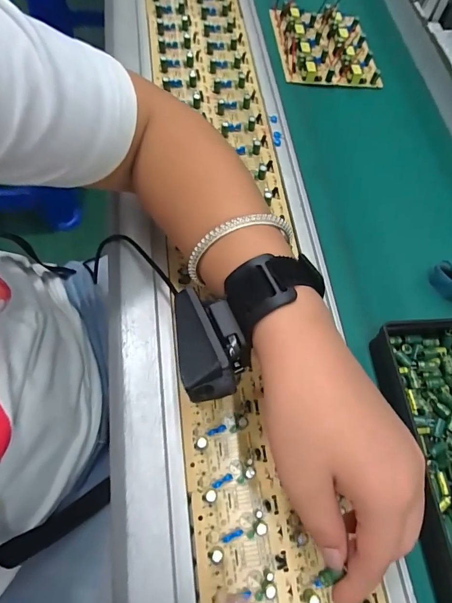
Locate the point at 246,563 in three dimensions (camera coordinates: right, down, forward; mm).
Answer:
(14, 175, 240)

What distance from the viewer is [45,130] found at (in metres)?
0.23

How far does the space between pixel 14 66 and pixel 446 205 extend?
431 mm

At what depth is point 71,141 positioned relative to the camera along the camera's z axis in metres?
0.24

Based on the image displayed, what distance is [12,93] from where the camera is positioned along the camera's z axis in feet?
0.68

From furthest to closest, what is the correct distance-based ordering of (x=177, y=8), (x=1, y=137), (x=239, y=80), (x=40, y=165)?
1. (x=177, y=8)
2. (x=239, y=80)
3. (x=40, y=165)
4. (x=1, y=137)

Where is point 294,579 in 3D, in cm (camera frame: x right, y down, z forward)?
(4.6, 18.5, 23.6)

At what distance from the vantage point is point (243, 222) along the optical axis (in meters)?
0.23

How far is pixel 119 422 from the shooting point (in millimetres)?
271

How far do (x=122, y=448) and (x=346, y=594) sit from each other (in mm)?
163

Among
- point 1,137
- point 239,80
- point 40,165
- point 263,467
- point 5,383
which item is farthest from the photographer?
point 239,80

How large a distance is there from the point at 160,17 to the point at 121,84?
337 mm

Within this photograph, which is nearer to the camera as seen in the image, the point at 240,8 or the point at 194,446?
the point at 194,446

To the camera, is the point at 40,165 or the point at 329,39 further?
the point at 329,39

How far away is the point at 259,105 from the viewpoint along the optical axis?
44.6 cm

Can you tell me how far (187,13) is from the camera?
1.724ft

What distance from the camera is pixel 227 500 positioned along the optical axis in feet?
0.84

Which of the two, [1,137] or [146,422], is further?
[146,422]

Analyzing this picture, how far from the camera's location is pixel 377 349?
0.939 feet

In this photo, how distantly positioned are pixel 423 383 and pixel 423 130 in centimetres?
30.7

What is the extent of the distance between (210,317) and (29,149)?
0.14 m

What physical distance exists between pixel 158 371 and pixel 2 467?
145 millimetres

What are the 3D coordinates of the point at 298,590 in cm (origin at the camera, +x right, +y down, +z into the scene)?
(4.8, 19.1, 23.3)
